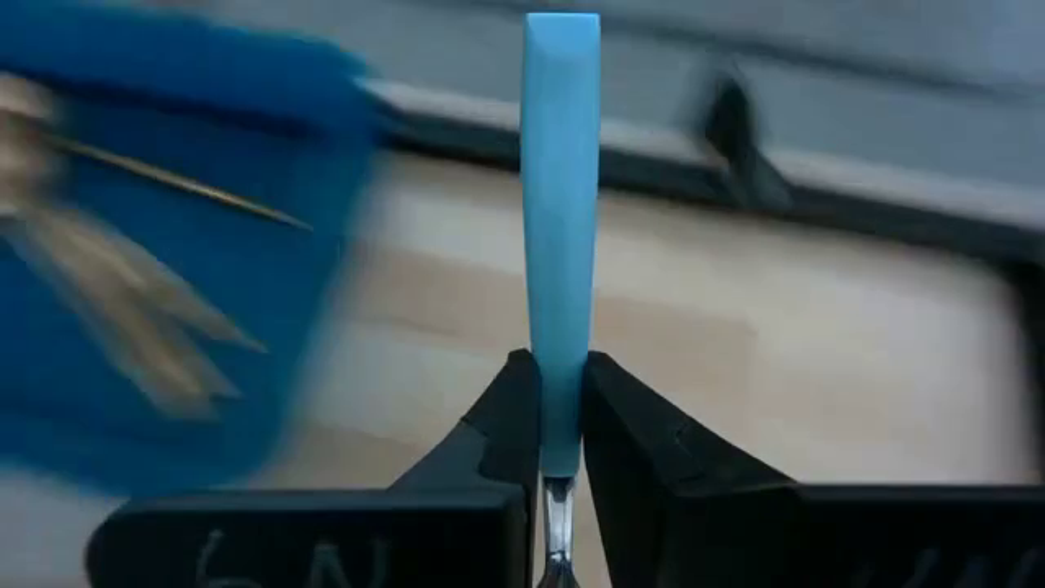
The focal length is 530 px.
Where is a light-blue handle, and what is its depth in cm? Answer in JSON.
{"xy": [560, 67], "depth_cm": 8.6}
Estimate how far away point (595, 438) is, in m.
0.094
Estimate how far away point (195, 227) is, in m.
0.266
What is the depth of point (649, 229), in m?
0.261
